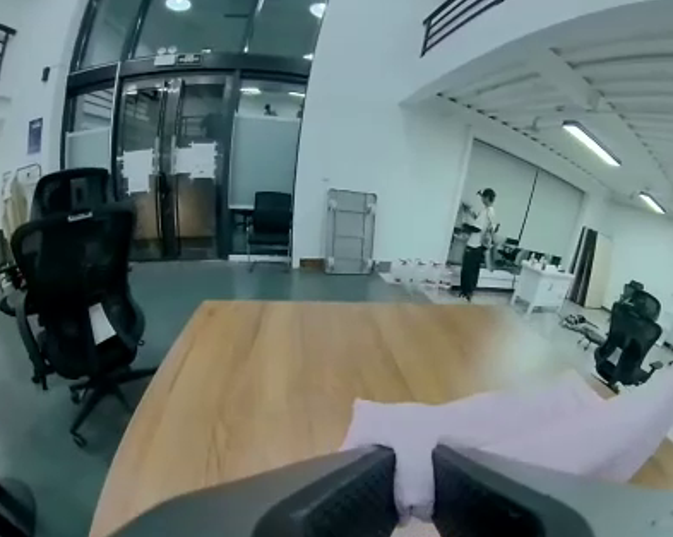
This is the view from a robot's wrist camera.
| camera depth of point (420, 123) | 337.2 cm |
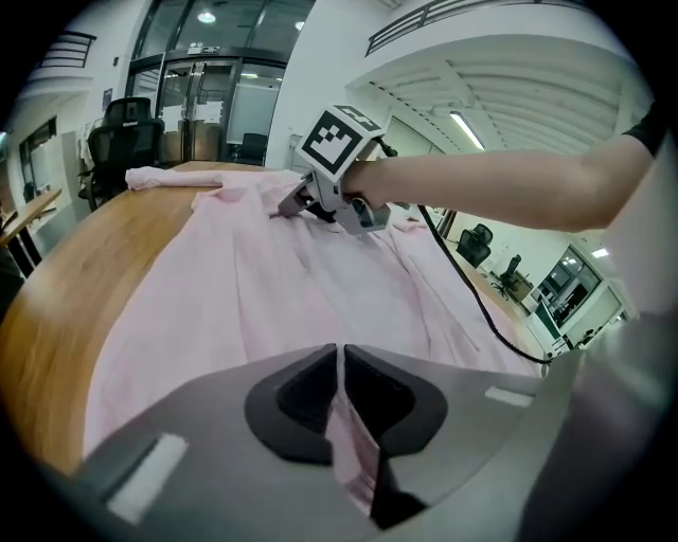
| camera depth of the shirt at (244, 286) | 13.3 cm |
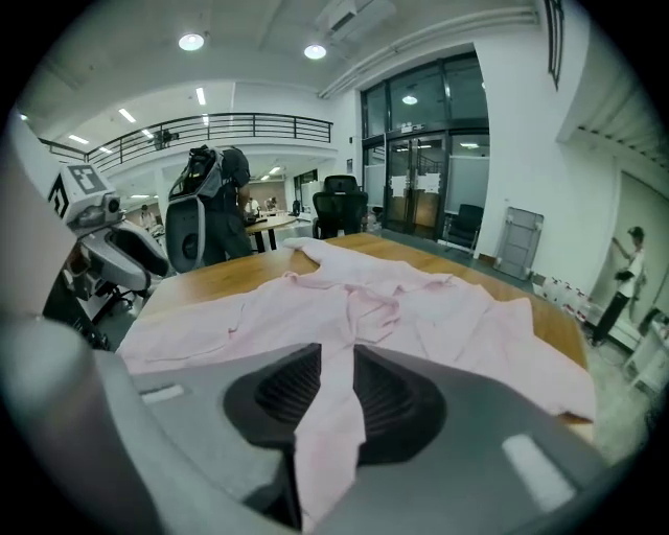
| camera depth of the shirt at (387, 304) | 31.8 cm |
